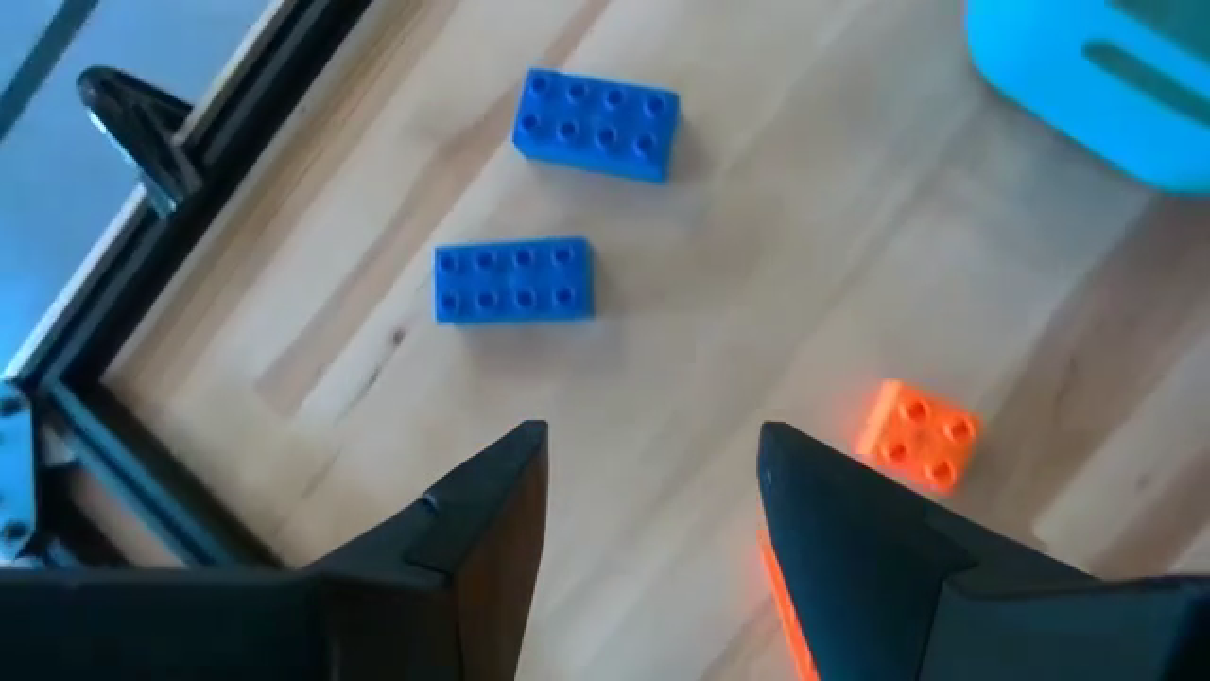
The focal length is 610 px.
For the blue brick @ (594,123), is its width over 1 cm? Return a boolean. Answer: True
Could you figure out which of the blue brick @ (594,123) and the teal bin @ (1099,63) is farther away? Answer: The blue brick
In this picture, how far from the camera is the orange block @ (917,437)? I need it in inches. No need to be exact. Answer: 9 in
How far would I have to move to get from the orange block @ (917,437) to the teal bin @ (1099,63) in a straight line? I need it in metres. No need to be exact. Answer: 0.13 m
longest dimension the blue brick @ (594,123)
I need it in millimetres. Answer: 64 mm
